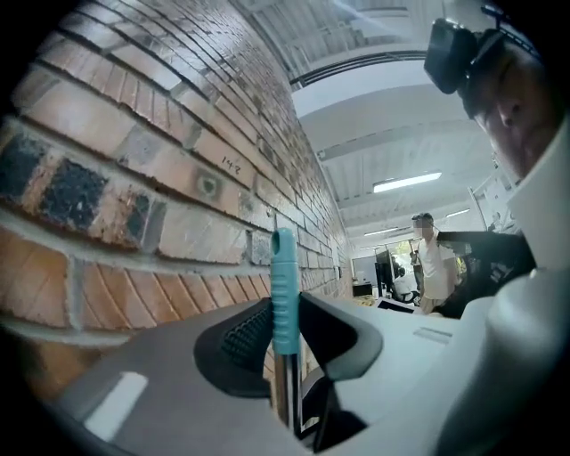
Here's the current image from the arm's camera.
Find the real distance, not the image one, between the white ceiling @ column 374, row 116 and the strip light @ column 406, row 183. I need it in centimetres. 132.1
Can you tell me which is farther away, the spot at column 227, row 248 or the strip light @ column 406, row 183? strip light @ column 406, row 183
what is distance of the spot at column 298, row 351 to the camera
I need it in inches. 3.3
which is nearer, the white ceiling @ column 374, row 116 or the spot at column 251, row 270 spot at column 251, row 270
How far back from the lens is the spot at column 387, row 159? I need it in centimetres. 164.0
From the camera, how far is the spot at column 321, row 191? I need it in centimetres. 92.7
